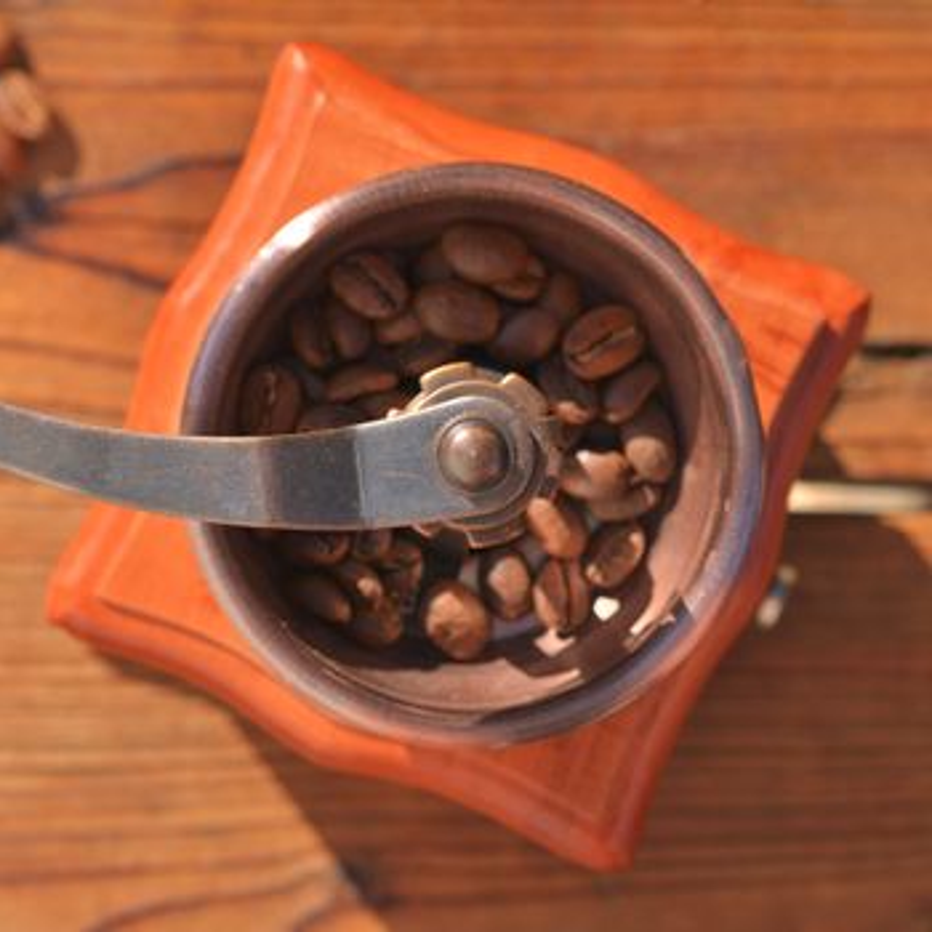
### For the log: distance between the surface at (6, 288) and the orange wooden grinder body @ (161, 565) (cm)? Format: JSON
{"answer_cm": 7.4}

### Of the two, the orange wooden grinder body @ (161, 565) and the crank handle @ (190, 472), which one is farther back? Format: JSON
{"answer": "orange wooden grinder body"}

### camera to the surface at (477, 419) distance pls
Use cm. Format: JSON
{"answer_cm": 34.9}

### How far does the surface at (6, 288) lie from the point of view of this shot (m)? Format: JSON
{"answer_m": 0.483}

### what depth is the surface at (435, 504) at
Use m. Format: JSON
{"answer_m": 0.352}

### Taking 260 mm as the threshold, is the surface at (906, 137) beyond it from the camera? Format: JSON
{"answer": true}

